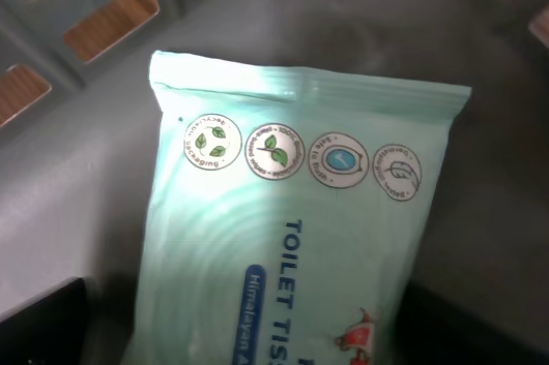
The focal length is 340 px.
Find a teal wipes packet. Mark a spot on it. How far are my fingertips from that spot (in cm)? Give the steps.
Where the fingertips would meet: pixel (236, 298), depth ≈ 9.5 cm
Teal wipes packet: pixel (300, 157), depth ≈ 9.6 cm
Forward = object depth − fingertip depth = 9.6 − 9.5 = 0.1 cm
Right of the fingertips ≈ 1.8 cm
Down from the fingertips ≈ -4.0 cm
Straight-line distance = √(forward² + right² + down²) = √(0.1² + 1.8² + (-4.0)²) = 4.4 cm
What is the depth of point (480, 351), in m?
0.06
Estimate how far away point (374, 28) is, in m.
0.11
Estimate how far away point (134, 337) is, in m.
0.09
